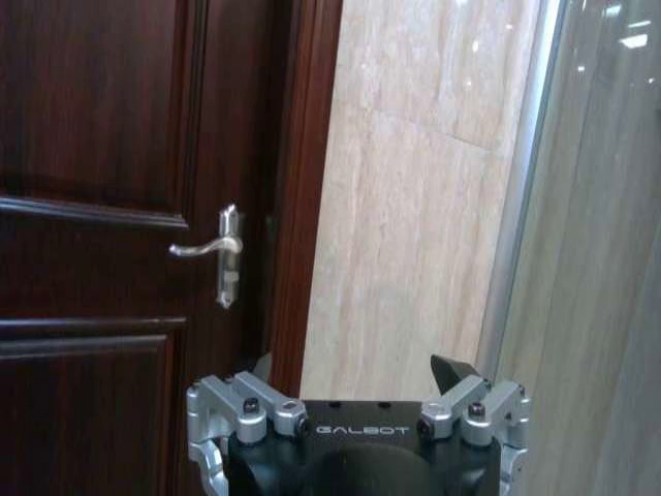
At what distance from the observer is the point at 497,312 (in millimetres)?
761

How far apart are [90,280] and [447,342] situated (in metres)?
0.674

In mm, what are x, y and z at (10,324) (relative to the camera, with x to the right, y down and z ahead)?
(-466, 80, 479)

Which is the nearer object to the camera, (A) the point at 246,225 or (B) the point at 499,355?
(A) the point at 246,225

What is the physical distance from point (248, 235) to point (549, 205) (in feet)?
2.066

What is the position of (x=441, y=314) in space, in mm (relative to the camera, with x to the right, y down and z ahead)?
(226, 102, 719)

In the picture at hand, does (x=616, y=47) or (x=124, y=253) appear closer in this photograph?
(x=124, y=253)

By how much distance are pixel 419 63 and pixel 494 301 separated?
42.9cm

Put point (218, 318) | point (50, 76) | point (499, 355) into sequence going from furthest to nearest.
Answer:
point (499, 355) → point (218, 318) → point (50, 76)

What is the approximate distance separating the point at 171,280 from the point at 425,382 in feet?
1.735

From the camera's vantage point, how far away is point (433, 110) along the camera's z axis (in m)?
0.637

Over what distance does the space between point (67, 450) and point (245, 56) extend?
554 mm

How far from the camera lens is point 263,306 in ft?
1.879

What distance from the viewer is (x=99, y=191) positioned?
0.503 metres

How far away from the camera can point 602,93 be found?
678 millimetres

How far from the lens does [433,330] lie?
716mm

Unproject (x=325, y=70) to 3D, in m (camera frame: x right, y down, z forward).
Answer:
(-0.015, -0.208, 0.517)

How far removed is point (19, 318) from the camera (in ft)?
1.581

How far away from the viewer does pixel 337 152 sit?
565 millimetres

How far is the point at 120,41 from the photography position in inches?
19.26

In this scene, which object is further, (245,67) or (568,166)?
(568,166)

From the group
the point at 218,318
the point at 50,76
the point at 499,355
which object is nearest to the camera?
the point at 50,76
